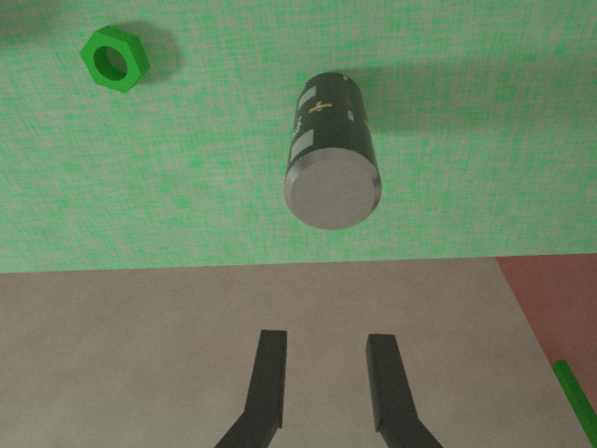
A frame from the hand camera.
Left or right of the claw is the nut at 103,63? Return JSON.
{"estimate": "left"}
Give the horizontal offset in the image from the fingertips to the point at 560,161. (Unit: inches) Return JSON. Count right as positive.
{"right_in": 8.3}
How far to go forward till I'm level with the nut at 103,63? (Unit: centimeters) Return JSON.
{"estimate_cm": 21.4}
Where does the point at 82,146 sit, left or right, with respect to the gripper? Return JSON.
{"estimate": "left"}
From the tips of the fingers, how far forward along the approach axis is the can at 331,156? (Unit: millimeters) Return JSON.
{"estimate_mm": 87}
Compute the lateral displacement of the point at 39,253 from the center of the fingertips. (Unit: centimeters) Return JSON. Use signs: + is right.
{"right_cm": -31.9}
